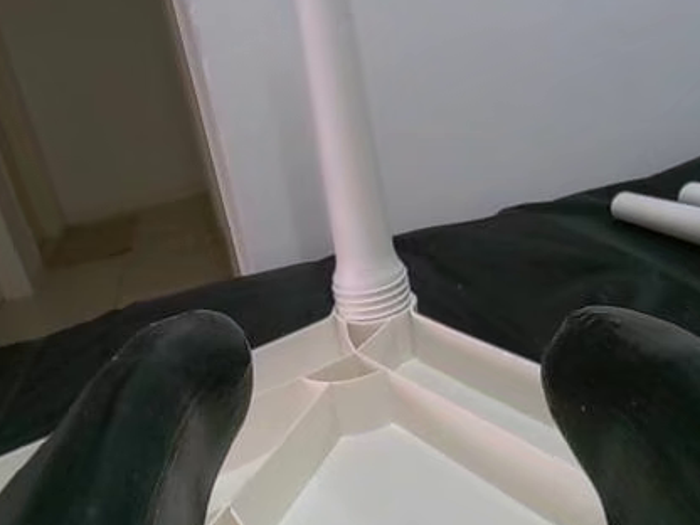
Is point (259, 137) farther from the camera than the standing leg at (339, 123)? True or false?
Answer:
true
